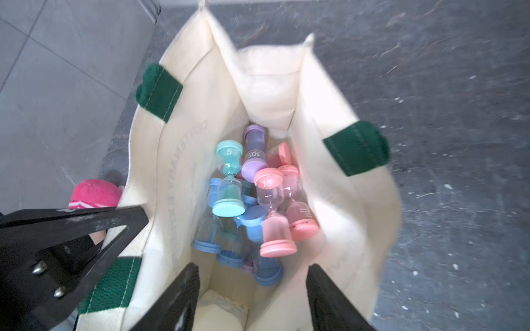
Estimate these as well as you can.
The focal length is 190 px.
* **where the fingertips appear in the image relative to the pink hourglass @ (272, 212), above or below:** Below.
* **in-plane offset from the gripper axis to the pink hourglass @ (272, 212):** Right 1.9 cm, then down 7.3 cm.
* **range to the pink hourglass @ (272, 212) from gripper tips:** 15.1 cm.
